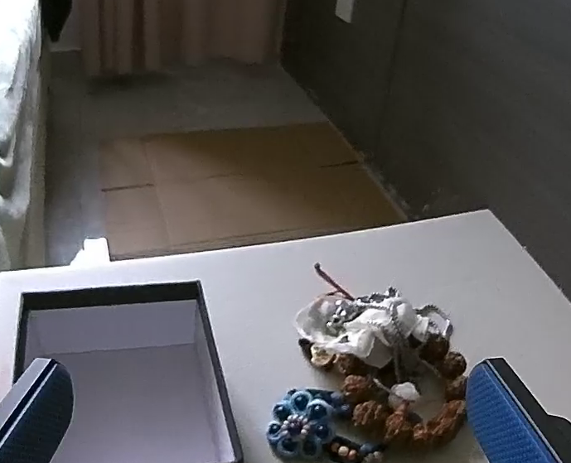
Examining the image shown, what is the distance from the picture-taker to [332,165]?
4.332ft

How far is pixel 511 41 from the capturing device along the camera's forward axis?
0.800m

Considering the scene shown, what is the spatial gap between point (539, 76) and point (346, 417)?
71.7 centimetres

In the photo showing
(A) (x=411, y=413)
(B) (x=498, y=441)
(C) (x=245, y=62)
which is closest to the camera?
(B) (x=498, y=441)

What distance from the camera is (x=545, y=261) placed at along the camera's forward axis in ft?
2.641

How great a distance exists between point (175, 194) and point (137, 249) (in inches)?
7.85

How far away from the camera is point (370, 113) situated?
1.277 metres

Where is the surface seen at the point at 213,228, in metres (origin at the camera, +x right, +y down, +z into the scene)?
(-0.153, -0.007, 1.079)

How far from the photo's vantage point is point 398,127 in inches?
46.31

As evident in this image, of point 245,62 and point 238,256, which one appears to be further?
point 245,62

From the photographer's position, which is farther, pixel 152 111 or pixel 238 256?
pixel 152 111

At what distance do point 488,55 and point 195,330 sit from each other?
80.8 centimetres

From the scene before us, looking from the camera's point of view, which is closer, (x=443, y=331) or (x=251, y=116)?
(x=443, y=331)

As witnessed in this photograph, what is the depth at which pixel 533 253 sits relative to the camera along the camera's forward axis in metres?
0.831

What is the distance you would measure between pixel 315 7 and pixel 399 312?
137.0 cm

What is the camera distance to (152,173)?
1204mm

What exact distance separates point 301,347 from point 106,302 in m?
0.127

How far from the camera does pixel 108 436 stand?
0.254 metres

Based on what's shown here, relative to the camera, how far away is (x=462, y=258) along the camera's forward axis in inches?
16.24

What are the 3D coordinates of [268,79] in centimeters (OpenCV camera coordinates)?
(-5.7, -51.8, 168.5)

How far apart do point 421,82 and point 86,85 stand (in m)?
1.055

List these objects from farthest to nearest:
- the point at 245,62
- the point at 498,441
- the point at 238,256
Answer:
1. the point at 245,62
2. the point at 238,256
3. the point at 498,441

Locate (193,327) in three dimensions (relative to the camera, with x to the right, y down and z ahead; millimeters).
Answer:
(-55, 58, 302)
